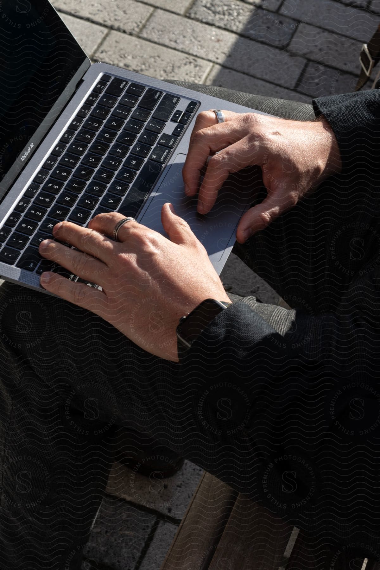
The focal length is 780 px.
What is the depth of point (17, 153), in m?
0.850
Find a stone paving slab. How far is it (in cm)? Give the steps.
Pixel: (151, 59)
Opposite edges: (101, 46), (207, 72)
Size in pixels = √((207 − 101)² + (72 − 46)²) = 109 px
Physical size ≈ 20.1 cm
Depth = focal length × physical size ÷ size in pixels = 780 × 20.1 ÷ 109 = 143.8 cm
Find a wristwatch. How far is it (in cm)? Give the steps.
Pixel: (197, 322)
Opposite edges: (178, 349), (217, 301)
Size in pixels = √((217 − 178)² + (349 − 301)²) = 62 px
Physical size ≈ 6.0 cm
Depth = focal length × physical size ÷ size in pixels = 780 × 6.0 ÷ 62 = 75.5 cm
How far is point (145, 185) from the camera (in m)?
0.852
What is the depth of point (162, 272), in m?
0.776
